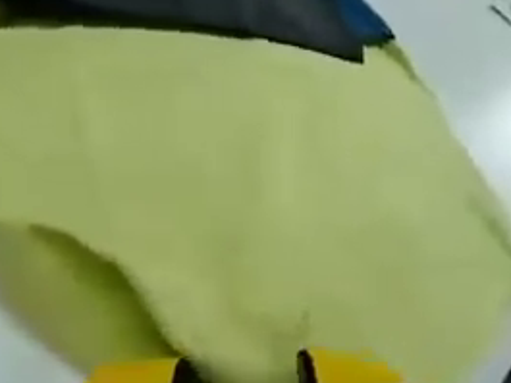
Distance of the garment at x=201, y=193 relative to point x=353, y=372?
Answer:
About 9.2 cm.
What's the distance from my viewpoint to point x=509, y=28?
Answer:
About 99.6 cm.
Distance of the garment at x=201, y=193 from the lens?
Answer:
About 16.2 cm.
